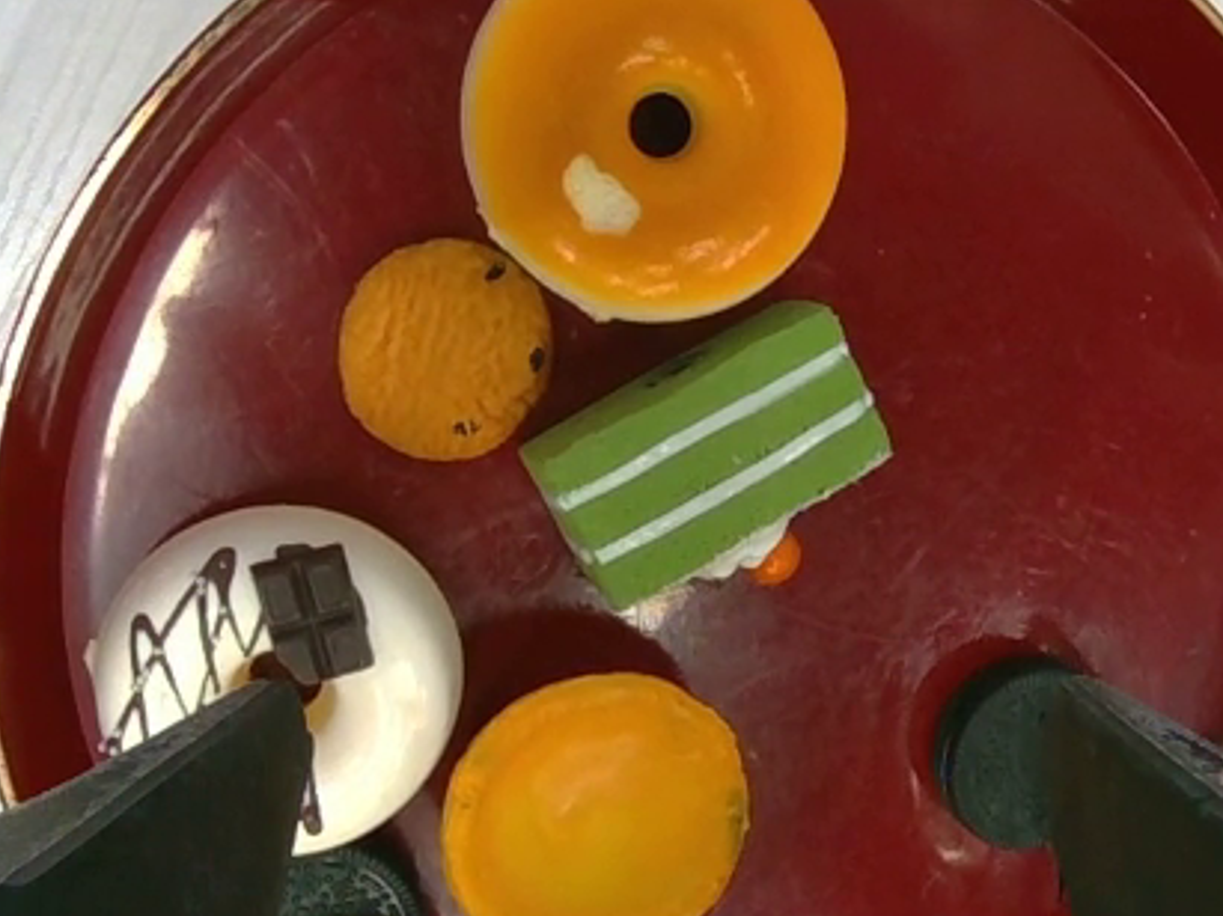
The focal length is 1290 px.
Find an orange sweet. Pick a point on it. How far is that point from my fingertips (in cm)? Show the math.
Where the fingertips would meet: pixel (671, 703), depth: about 14.9 cm
Orange sweet: pixel (590, 834), depth: about 25.7 cm
Ahead = object depth - fingertip depth = 25.7 - 14.9 = 10.8 cm
Right of the fingertips: about -1.7 cm
Down from the fingertips: about 4.0 cm
Straight-line distance = sqrt(ahead^2 + right^2 + down^2) = sqrt(10.8^2 + (-1.7)^2 + 4.0^2) = 11.6 cm
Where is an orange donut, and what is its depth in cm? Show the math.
Position in the image: (653, 69)
Edge pixels: (462, 120), (843, 120)
Size in pixels = 843 - 462 = 381 px
Actual size: about 6.8 cm
Depth = focal length * actual size / size in pixels = 1290 * 6.8 / 381 = 23.0 cm
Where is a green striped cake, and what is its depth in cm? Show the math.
Position in the image: (679, 471)
Edge pixels: (570, 539), (861, 378)
Size in pixels = sqrt((861 - 570)^2 + (539 - 378)^2) = 333 px
Actual size: about 6.5 cm
Depth = focal length * actual size / size in pixels = 1290 * 6.5 / 333 = 25.2 cm
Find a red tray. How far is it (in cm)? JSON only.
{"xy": [1081, 269], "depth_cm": 28.9}
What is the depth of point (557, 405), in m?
0.262
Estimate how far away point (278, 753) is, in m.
0.137
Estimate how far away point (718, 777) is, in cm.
26.4
